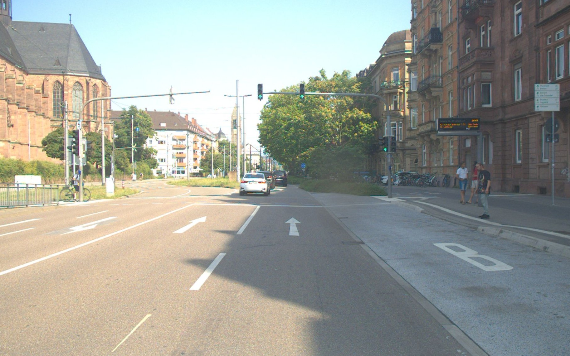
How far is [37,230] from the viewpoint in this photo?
45.2 ft

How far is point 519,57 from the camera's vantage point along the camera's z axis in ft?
94.1

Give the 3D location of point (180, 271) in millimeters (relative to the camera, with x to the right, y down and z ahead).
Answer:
(-1642, 1397, 7944)

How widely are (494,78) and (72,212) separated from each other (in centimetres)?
2568

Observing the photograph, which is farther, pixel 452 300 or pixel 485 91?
pixel 485 91

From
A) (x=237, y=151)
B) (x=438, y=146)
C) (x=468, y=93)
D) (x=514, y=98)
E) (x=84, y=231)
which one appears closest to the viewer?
(x=84, y=231)

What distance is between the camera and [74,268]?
7.95m

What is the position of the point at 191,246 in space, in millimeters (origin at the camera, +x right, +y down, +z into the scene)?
(-1946, 1355, 10498)

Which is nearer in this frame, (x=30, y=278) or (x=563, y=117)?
(x=30, y=278)

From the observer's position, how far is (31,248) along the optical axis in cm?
1035

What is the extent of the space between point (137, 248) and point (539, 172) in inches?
931

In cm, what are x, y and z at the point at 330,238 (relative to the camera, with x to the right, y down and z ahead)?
(110, 139, 1216)

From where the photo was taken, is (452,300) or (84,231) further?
(84,231)

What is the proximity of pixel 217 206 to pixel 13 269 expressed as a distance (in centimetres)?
1347

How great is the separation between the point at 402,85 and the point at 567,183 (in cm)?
4252

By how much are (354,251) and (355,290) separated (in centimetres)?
332

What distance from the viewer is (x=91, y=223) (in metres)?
15.3

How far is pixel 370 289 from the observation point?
6796mm

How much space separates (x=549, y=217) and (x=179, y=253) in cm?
1163

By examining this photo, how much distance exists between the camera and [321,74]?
7305 centimetres

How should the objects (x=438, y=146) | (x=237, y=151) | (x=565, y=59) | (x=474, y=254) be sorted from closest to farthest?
(x=474, y=254) < (x=565, y=59) < (x=438, y=146) < (x=237, y=151)

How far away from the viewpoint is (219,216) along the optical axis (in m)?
17.0

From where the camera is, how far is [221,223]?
15.0 metres
